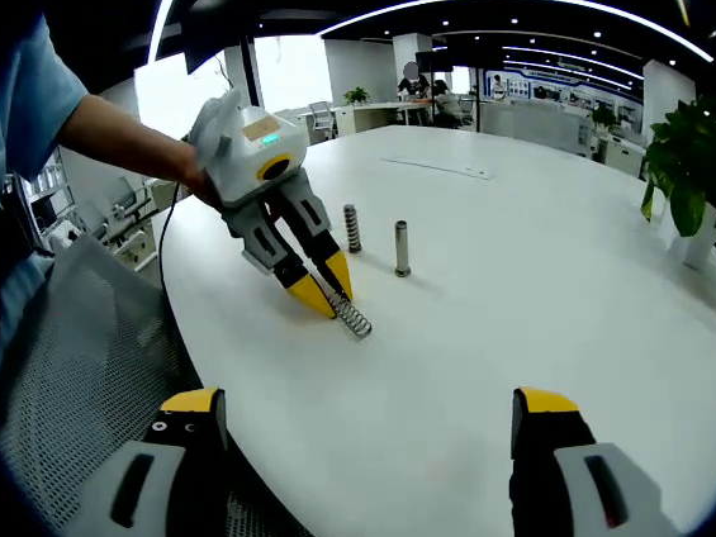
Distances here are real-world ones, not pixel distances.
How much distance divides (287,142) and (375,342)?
16.5 cm

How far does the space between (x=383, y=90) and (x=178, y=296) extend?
21.140ft

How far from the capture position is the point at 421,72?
2.948 metres

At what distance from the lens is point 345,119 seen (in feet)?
11.766

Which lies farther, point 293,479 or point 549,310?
point 549,310

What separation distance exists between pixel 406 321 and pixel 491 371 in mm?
85

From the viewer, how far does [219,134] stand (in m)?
0.144

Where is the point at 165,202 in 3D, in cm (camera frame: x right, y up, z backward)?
(-185.4, 63.2, -202.4)

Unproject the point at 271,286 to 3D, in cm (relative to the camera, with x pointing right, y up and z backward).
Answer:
(-9.6, -2.0, -28.8)

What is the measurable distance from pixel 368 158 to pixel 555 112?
2.572 feet

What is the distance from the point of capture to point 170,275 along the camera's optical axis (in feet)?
1.125

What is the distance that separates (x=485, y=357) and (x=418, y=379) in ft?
0.182

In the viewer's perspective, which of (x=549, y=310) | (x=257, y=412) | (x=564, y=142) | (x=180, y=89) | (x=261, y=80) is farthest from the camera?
(x=261, y=80)

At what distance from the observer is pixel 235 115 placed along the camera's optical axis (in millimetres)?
149

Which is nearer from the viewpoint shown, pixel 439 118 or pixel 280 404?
pixel 280 404

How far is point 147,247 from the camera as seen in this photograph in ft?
7.650

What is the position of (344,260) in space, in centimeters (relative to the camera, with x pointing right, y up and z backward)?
(-1.3, 0.7, -24.2)

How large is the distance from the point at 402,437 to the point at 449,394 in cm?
4.5

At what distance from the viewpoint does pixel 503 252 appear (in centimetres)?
28.2

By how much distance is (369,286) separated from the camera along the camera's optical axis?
266mm

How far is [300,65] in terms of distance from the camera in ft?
12.790

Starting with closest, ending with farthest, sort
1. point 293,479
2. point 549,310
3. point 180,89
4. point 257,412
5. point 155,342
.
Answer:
point 293,479 → point 257,412 → point 549,310 → point 155,342 → point 180,89

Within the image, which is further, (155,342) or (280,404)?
(155,342)
